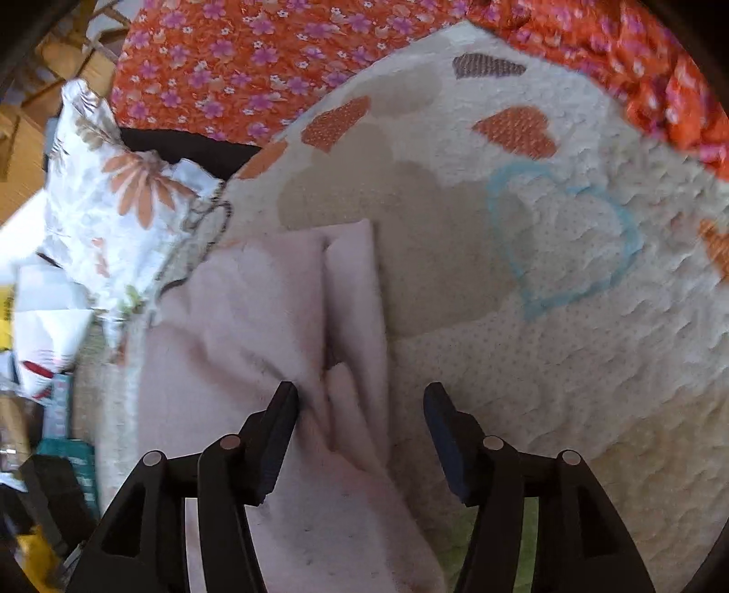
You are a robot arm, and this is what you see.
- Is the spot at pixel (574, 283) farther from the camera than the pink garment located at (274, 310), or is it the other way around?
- The pink garment located at (274, 310).
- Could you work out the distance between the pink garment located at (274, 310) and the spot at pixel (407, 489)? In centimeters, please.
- 10.9 cm.
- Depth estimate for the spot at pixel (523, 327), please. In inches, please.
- 4.2 in.
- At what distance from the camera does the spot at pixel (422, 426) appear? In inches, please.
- 4.6 in.
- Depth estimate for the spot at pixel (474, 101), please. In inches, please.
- 6.2 in.
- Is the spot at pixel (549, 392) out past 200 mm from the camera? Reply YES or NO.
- NO.
